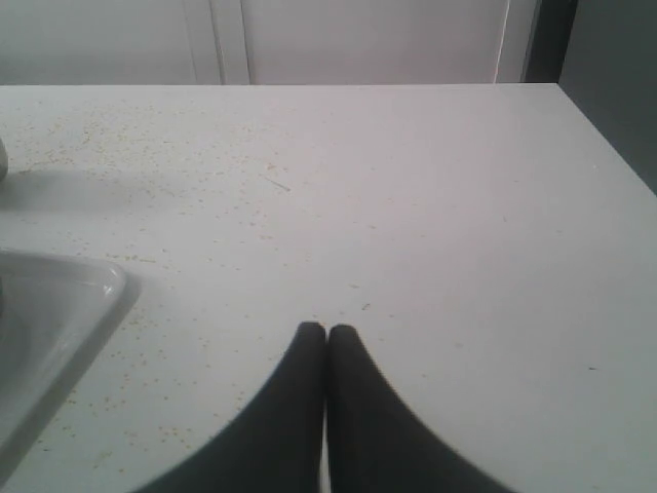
Relative to the camera, the white tray at (62, 307) sits at a depth of 36 cm.
From the look of it, the surface at (388, 473) is 6 cm from the camera.
In terms of distance to the camera, between the surface at (506, 444) and the surface at (363, 384) the larger belongs to the surface at (506, 444).
Looking at the surface at (622, 228) and the surface at (104, 172), what sits nearer the lens is the surface at (622, 228).
From the white tray at (62, 307) to the surface at (363, 384) it is 34 cm.
The picture puts the surface at (114, 183) at a depth of 50 cm.
The estimated distance from the surface at (622, 228) to the surface at (46, 195) is 51 cm.
